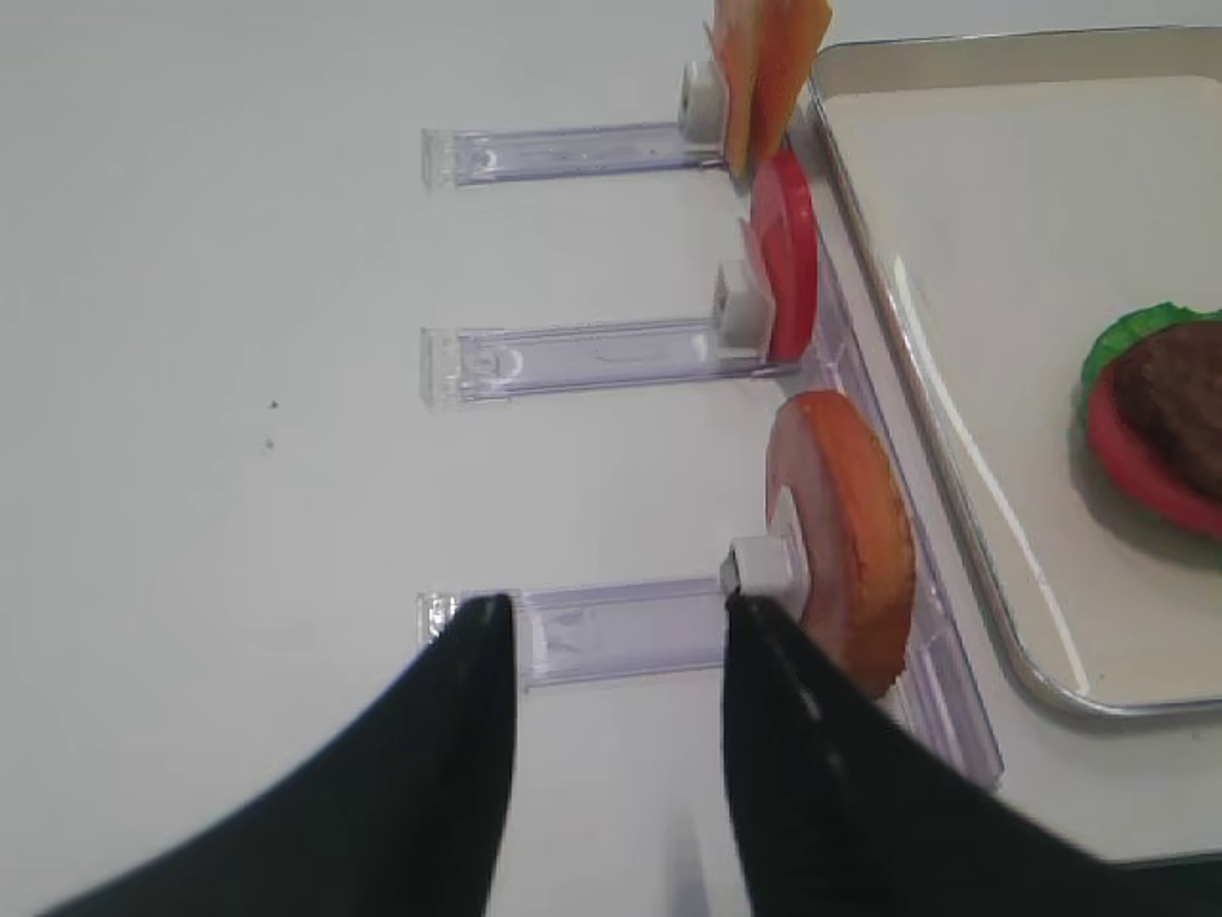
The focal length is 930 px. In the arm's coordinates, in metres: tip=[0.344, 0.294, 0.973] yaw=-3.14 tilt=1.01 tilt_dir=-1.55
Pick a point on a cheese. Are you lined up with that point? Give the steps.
Cheese: pixel (766, 58)
Where the gripper would land, going straight down: (641, 909)
Error right in the picture ≈ 0.068 m
Error up in the picture ≈ 0.337 m
Picture right, in the arm's axes = (cos(yaw), sin(yaw)) = (cos(-3.14), sin(-3.14)) = (-1.000, -0.002)
Picture up, in the arm's axes = (-sin(yaw), cos(yaw)) = (0.002, -1.000)
Move = error right * picture right + error up * picture up = 0.068 * (-1.000, -0.002) + 0.337 * (0.002, -1.000) = (-0.067, -0.337) m
New position = tip + move = (0.344, 0.294) + (-0.067, -0.337) = (0.277, -0.043) m
Distance to move = sqrt((-0.067)^2 + (-0.337)^2) = 0.344 m
Lined up (within 0.02 m)? 0.344 >= 0.02, so no
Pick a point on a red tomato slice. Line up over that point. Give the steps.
Red tomato slice: pixel (781, 258)
Where the gripper would land, going straight down: (641, 909)
Error right in the picture ≈ 0.060 m
Error up in the picture ≈ 0.212 m
Picture right, in the arm's axes = (cos(yaw), sin(yaw)) = (cos(-3.14), sin(-3.14)) = (-1.000, -0.002)
Picture up, in the arm's axes = (-sin(yaw), cos(yaw)) = (0.002, -1.000)
Move = error right * picture right + error up * picture up = 0.060 * (-1.000, -0.002) + 0.212 * (0.002, -1.000) = (-0.060, -0.212) m
New position = tip + move = (0.344, 0.294) + (-0.060, -0.212) = (0.284, 0.082) m
Distance to move = sqrt((-0.060)^2 + (-0.212)^2) = 0.220 m
Lined up already (within 0.02 m)? 0.220 >= 0.02, so no
